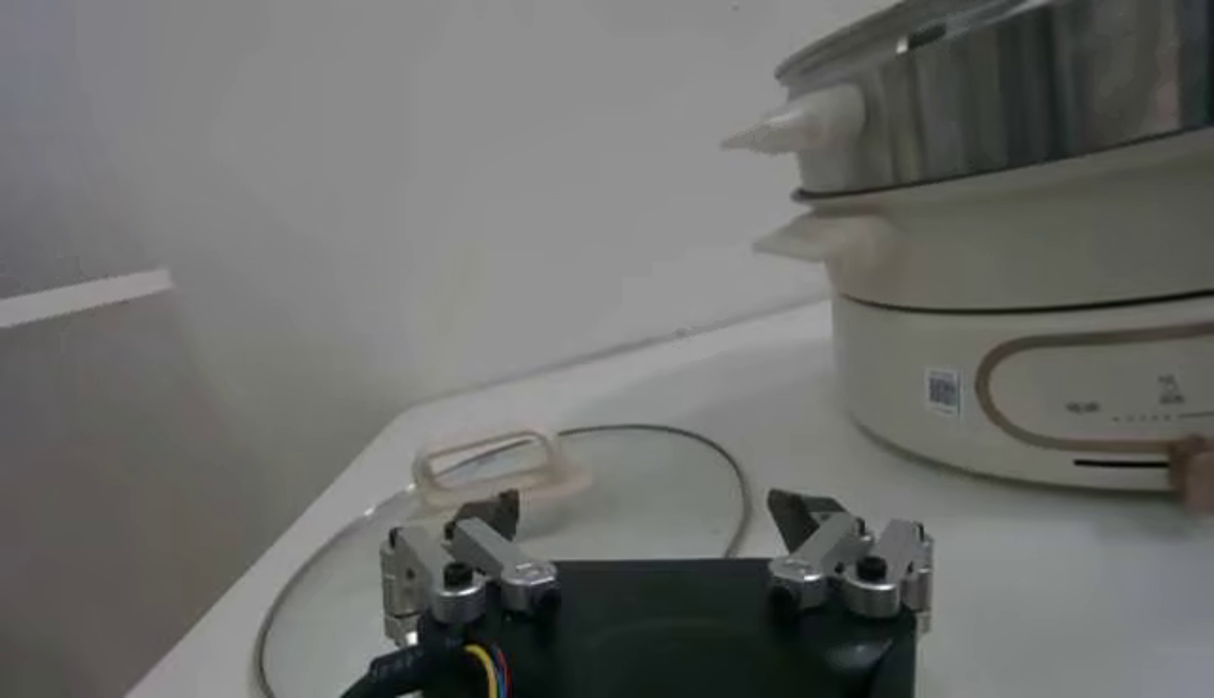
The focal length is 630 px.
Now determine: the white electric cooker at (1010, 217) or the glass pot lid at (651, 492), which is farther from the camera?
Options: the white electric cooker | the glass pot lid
the glass pot lid
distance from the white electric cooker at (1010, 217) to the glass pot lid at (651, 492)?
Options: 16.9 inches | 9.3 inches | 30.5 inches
9.3 inches
